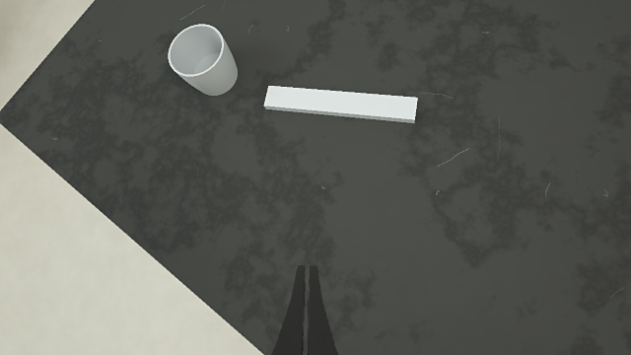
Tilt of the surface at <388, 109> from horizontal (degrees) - 0 degrees
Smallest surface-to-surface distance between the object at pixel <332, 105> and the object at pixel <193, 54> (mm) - 32 mm
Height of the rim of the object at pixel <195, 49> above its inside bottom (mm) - 32 mm
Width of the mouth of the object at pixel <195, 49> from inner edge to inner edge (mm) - 43 mm
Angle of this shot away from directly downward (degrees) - 19 degrees
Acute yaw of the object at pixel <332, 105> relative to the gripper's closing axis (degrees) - 10 degrees
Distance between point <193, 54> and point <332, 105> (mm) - 128 mm
